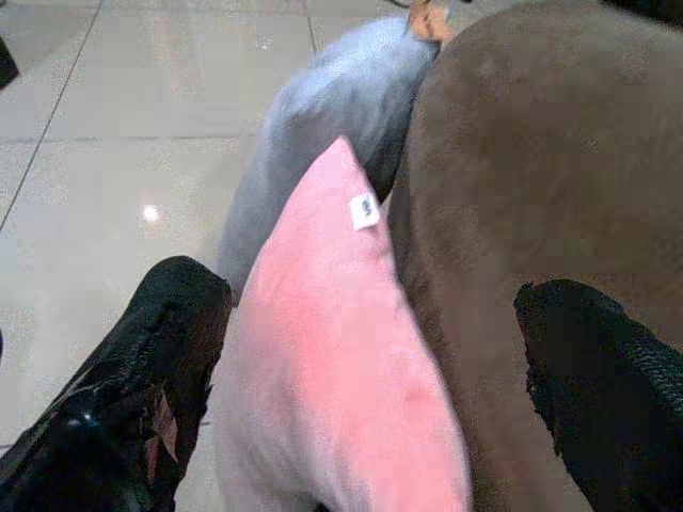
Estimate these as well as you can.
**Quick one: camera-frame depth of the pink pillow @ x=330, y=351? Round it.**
0.23 m or so.

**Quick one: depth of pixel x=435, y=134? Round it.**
0.31 m or so.

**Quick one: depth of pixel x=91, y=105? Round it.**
0.92 m or so.

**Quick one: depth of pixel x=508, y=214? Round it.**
0.25 m or so.

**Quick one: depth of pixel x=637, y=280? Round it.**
0.21 m or so.

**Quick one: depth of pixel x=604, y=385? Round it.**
0.07 m or so.

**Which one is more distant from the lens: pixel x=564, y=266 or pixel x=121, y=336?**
It's pixel x=564, y=266.

